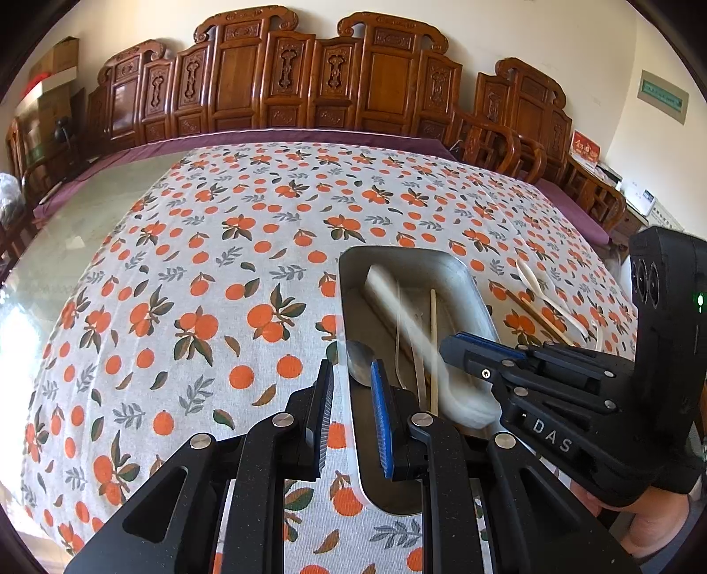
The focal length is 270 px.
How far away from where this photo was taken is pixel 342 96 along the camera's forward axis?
3.169 feet

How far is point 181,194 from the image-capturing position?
0.37 metres

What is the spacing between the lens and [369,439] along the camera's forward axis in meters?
0.18

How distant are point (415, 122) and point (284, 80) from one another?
0.63 m

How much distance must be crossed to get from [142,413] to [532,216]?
71.3cm

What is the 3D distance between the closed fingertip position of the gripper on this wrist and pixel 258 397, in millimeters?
102

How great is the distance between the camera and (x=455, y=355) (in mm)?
157

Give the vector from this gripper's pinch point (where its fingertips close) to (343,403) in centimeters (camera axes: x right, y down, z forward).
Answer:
(-0.7, 4.2, 6.3)

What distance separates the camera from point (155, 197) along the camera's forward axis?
364 millimetres

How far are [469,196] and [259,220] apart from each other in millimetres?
396

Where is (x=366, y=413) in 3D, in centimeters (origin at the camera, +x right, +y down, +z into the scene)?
(1.0, 8.5, 19.3)

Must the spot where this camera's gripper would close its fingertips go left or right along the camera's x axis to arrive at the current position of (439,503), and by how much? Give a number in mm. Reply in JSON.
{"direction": "right", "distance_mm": 19}

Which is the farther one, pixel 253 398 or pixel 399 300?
pixel 399 300

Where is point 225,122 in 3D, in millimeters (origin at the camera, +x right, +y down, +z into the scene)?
(-599, -835, 973)

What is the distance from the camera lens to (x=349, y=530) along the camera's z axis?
0.13 meters

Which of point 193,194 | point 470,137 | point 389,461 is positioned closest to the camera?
point 389,461

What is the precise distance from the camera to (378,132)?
1.08 m

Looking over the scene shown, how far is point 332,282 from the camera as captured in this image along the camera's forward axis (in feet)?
0.91

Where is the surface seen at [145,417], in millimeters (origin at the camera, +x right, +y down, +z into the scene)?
(-169, 96, 157)

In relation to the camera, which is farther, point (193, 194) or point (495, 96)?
point (495, 96)

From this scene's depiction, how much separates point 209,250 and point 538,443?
0.34m

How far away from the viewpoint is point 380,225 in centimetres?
35.7

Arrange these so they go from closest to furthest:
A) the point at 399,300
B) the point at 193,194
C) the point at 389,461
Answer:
the point at 389,461
the point at 399,300
the point at 193,194

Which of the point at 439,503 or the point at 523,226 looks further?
the point at 523,226

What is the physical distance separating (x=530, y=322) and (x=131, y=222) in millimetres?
589

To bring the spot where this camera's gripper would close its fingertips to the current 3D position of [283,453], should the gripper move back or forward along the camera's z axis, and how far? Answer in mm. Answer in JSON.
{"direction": "back", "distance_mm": 64}

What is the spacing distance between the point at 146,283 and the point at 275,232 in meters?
0.17
